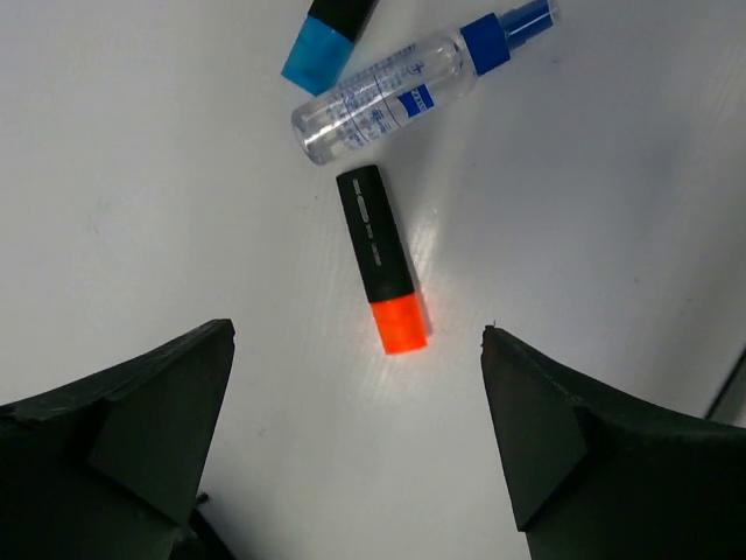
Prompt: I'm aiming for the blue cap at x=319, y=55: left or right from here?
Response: Left.

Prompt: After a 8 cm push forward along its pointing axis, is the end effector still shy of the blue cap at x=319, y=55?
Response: Yes.

